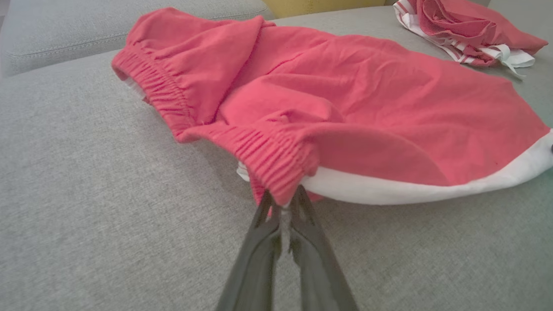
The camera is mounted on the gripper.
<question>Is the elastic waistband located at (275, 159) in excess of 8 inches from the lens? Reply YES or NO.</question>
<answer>NO</answer>
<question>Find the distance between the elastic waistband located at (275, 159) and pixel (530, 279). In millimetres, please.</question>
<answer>Around 183 millimetres.</answer>
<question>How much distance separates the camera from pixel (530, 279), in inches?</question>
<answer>The depth is 5.3 inches.</answer>
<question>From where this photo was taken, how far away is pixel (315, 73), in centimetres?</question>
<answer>Maybe 18.8 centimetres.</answer>
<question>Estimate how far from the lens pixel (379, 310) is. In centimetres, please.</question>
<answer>I'd estimate 11.5 centimetres.</answer>
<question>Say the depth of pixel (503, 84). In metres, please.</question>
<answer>About 0.216 metres.</answer>
